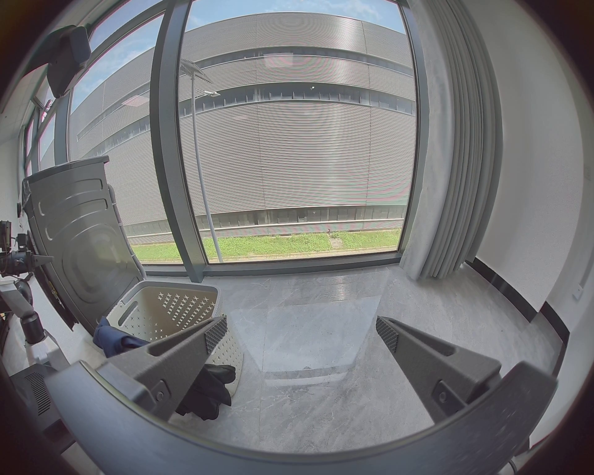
The z-distance from the camera to point <160, 285> is 17.4 inches.
In this photo, of point <166, 154> and point <372, 365>, the more distant one is point <166, 154>.
As far as I can tell, point <253, 318> is 28.4 inches from the camera.
As far as I can tell, point <372, 268> is 41.0 inches from the camera.
The scene depth at point <350, 189> is 36.1 inches.
